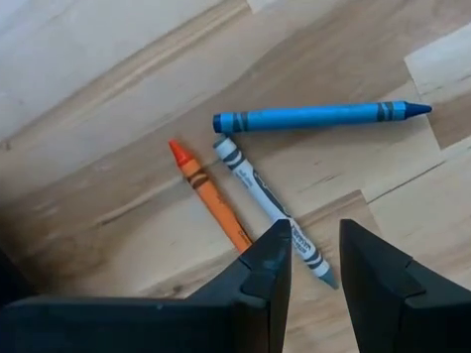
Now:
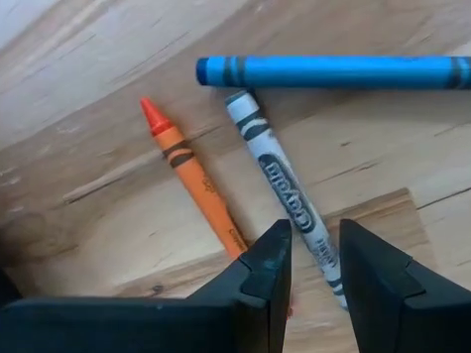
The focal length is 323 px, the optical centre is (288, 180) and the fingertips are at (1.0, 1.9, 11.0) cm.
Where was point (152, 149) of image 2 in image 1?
[175, 176]
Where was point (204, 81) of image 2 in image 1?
[219, 130]
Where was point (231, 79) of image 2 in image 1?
[238, 128]
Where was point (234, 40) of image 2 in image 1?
[238, 97]
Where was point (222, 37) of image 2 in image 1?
[229, 95]
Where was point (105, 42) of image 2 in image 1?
[140, 100]
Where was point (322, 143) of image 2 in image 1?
[301, 164]
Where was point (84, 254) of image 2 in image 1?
[111, 267]
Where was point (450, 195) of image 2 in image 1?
[387, 192]
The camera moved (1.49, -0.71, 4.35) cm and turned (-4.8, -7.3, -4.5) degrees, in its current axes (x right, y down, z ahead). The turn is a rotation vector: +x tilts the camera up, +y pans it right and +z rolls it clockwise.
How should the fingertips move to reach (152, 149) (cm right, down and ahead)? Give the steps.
Same point in image 1: (175, 176)
Lens distortion: small
Corrected for the turn = (175, 176) rotated by (4.8, 7.3, 4.5) degrees = (221, 142)
Shift in x = 221 - 152 = 69 px
Pixels from centre = 221 - 288 = -67 px
Depth = (focal length * move right - pixels from centre * move ahead) / shift = (323 * 1.49 - (-67) * 4.35) / 69 = (481.27 - (-291.45)) / 69 = 772.72 / 69 = 11.2 cm
Right of the camera = (x - centre x) * depth / focal length = (152 - 288) * 11.2 / 323 = -4.7 cm
Down from the camera = (y - centre y) * depth / focal length = (149 - 180) * 11.2 / 323 = -1.1 cm
Offset = (right, down, depth) - fingertips = (-4.7, -1.1, 11.2) - (1.0, 1.9, 11.0) = (-5.7, -3.0, 0.2) cm
Is that point where the fingertips would close? no
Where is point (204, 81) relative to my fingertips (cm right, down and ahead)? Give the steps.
Same point in image 1: (219, 130)
Lens distortion: small
Corrected for the turn = (219, 130) rotated by (4.8, 7.3, 4.5) degrees = (265, 99)
Shift in x = 265 - 204 = 61 px
Pixels from centre = 265 - 288 = -23 px
Depth = (focal length * move right - pixels from centre * move ahead) / shift = (323 * 1.49 - (-23) * 4.35) / 61 = (481.27 - (-100.05)) / 61 = 581.32 / 61 = 9.5 cm
Right of the camera = (x - centre x) * depth / focal length = (204 - 288) * 9.5 / 323 = -2.5 cm
Down from the camera = (y - centre y) * depth / focal length = (81 - 180) * 9.5 / 323 = -2.9 cm
Offset = (right, down, depth) - fingertips = (-2.5, -2.9, 9.5) - (1.0, 1.9, 11.0) = (-3.5, -4.8, -1.5) cm
Is that point where the fingertips would close? no
